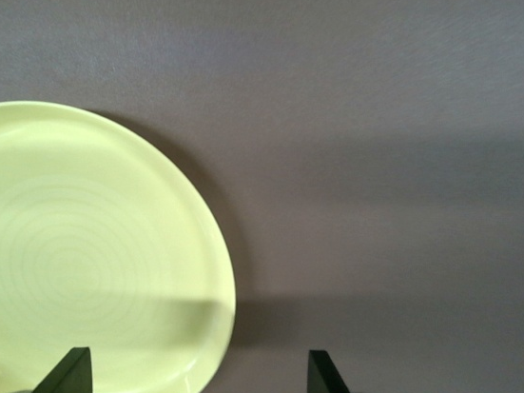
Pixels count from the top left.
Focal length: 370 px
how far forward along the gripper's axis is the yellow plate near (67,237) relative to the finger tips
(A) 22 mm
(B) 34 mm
(B)
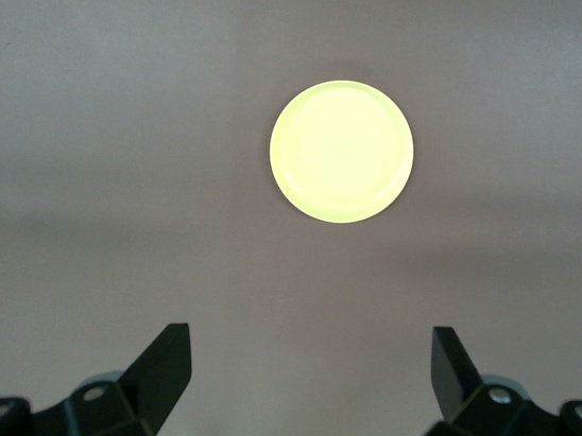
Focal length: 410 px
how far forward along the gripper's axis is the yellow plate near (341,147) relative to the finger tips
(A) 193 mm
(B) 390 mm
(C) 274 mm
(B)
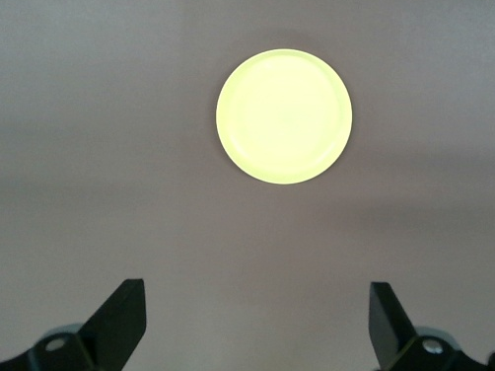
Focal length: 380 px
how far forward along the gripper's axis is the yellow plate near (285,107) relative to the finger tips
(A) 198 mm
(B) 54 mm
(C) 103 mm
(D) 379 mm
(D)
